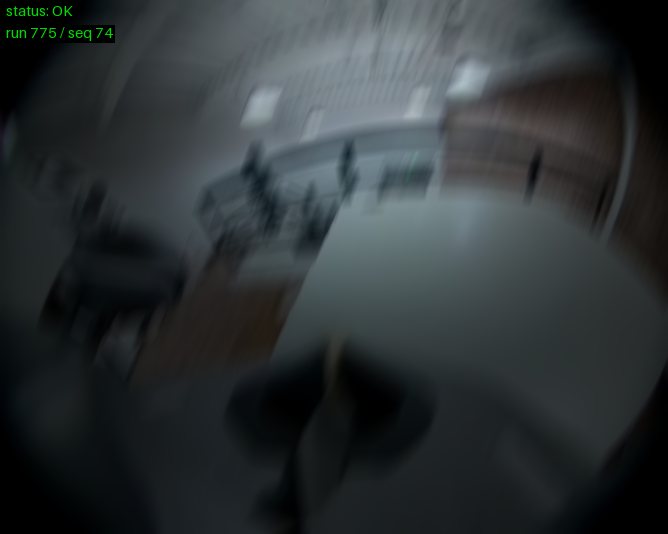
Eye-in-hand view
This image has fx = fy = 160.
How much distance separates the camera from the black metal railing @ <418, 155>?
4.47 m
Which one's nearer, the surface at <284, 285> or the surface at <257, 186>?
the surface at <284, 285>
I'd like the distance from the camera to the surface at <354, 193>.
1.00 m
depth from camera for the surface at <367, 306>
0.14 m
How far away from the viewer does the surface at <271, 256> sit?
1.47 m
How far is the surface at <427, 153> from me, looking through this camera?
4.36 m
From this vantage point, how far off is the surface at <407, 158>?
4.58 m
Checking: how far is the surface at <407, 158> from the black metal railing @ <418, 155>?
0.40 m
